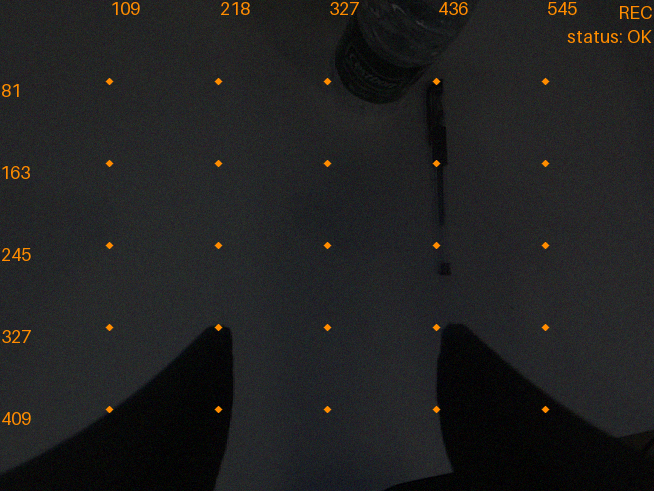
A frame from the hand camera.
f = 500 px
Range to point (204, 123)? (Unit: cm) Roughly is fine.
35

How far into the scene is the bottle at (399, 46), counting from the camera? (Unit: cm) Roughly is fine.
29

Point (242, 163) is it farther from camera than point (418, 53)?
Yep.

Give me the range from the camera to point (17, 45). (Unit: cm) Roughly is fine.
33

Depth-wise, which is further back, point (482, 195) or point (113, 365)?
point (482, 195)

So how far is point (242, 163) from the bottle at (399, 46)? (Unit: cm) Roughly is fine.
13

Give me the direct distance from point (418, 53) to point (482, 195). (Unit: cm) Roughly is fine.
14

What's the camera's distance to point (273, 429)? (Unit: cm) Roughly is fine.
33

